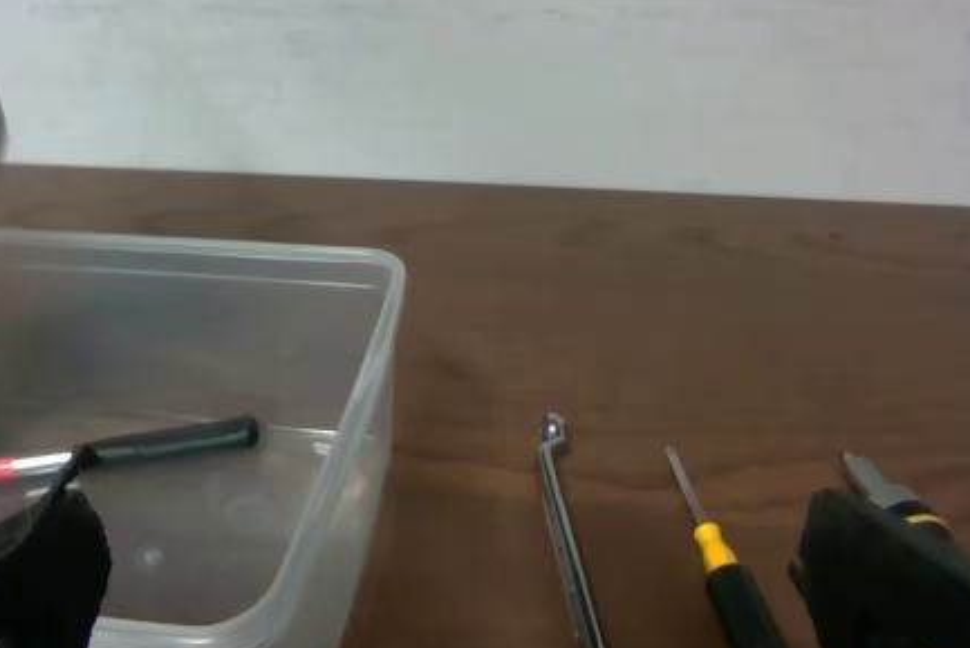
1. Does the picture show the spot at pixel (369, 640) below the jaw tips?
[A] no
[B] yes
[B] yes
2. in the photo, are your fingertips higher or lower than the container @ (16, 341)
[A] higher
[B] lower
[B] lower
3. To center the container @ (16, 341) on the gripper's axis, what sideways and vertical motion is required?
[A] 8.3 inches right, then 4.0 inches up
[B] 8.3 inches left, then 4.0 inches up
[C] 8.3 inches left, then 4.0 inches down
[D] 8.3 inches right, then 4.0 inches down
[C] 8.3 inches left, then 4.0 inches down
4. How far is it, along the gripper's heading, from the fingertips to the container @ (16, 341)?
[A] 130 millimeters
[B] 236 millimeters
[B] 236 millimeters
